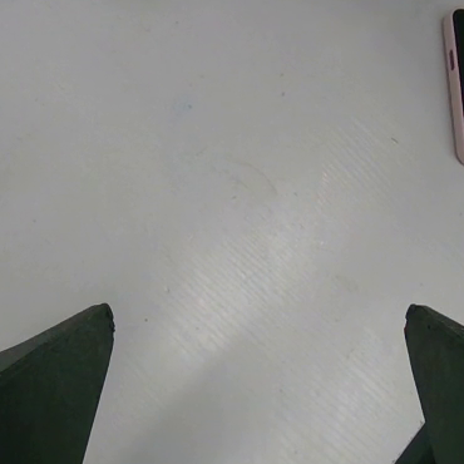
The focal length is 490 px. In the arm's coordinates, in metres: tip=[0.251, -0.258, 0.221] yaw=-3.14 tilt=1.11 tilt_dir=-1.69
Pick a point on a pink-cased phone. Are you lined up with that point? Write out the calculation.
Pink-cased phone: at (452, 58)
Spot straight below the gripper: (193, 345)
Gap right in the image: about 0.219 m
Gap up in the image: about 0.252 m
Image right, in the arm's axes = (cos(yaw), sin(yaw)) = (cos(-3.14), sin(-3.14)) = (-1.000, -0.002)
Image up, in the arm's axes = (-sin(yaw), cos(yaw)) = (0.002, -1.000)
Move = gap right * image right + gap up * image up = 0.219 * (-1.000, -0.002) + 0.252 * (0.002, -1.000) = (-0.218, -0.252) m
Target = tip + move = (0.251, -0.258) + (-0.218, -0.252) = (0.033, -0.510) m
Length of the move = sqrt((-0.218)^2 + (-0.252)^2) = 0.333 m
Lined up (within 0.02 m)? 0.333 >= 0.02, so no
